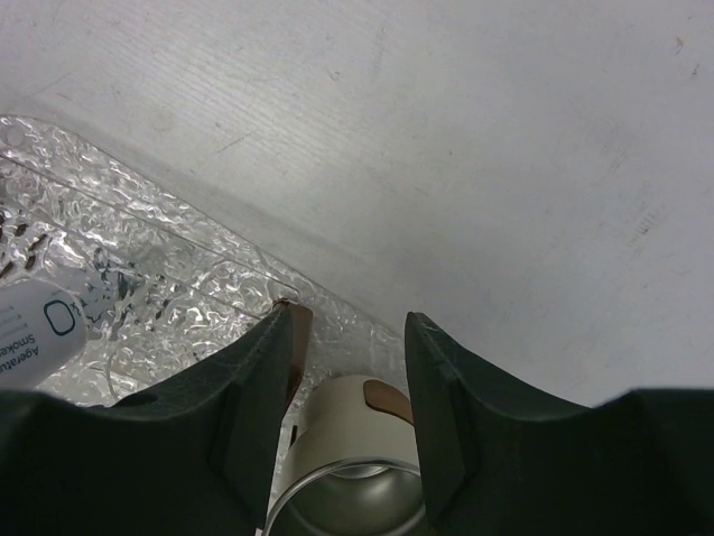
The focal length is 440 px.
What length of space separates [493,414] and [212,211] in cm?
18.9

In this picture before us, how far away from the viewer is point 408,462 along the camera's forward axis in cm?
15.7

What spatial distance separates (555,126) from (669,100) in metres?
0.060

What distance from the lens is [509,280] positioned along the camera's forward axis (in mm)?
235

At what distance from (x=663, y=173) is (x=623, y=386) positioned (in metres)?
0.119

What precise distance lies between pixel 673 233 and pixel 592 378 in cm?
9.0

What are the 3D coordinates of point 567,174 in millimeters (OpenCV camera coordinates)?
(108, -48, 226)

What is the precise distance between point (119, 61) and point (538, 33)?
0.200 metres

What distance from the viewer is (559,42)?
21.3 cm

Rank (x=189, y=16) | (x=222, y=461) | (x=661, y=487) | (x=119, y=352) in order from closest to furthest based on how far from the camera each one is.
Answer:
(x=661, y=487), (x=222, y=461), (x=189, y=16), (x=119, y=352)

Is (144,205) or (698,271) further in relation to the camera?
(698,271)

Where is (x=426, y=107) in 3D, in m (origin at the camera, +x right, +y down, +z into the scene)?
(0.034, -0.079, 0.216)

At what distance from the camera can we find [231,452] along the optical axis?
7.5 centimetres

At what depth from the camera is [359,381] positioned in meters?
0.226

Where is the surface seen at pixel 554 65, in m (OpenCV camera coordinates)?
(0.097, -0.100, 0.215)

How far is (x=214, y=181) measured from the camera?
0.217 m

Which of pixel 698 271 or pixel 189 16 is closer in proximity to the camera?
pixel 189 16

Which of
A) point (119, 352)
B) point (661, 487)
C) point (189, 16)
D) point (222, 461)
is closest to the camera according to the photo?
point (661, 487)

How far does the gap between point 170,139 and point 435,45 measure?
13.5 cm

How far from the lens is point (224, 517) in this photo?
0.076 meters

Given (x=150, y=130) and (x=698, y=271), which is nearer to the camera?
(x=150, y=130)

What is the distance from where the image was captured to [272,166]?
0.712 ft

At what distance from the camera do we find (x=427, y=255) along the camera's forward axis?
0.754ft
